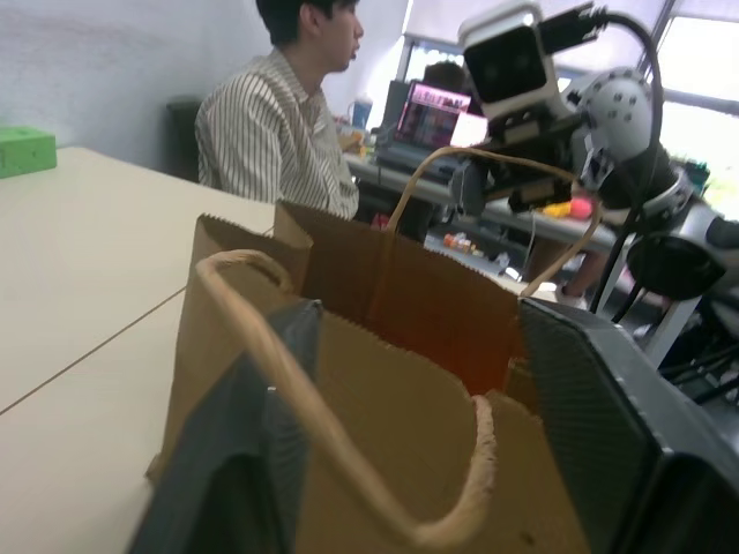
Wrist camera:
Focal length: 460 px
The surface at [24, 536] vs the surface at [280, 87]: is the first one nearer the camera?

yep

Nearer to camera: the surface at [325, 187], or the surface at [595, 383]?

the surface at [595, 383]

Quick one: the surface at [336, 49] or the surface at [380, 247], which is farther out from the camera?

the surface at [336, 49]

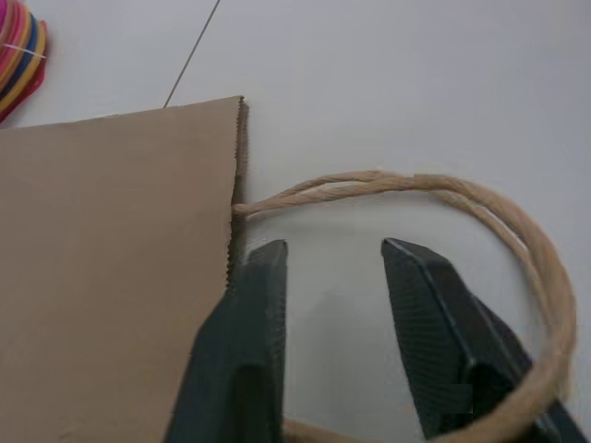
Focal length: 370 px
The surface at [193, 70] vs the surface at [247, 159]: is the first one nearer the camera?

nope

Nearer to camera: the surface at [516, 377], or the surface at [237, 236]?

the surface at [516, 377]

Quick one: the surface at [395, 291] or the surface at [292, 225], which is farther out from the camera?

the surface at [292, 225]

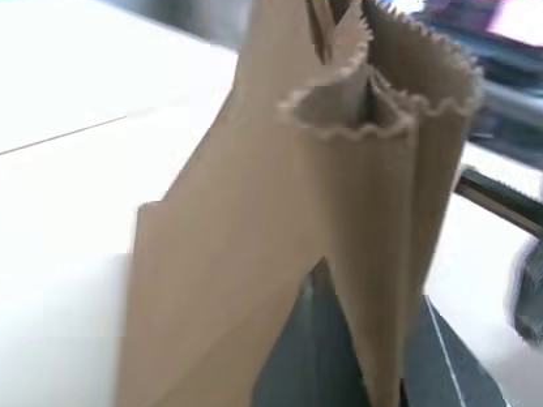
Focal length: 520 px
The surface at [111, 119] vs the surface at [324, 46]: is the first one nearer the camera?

nope

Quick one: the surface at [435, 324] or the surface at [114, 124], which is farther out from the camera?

the surface at [114, 124]

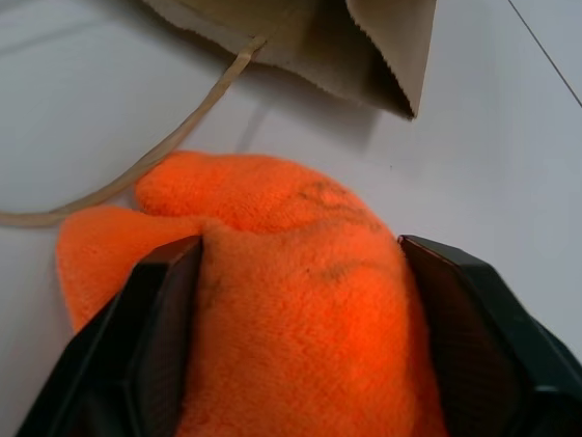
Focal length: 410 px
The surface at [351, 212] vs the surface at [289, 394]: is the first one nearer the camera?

nope

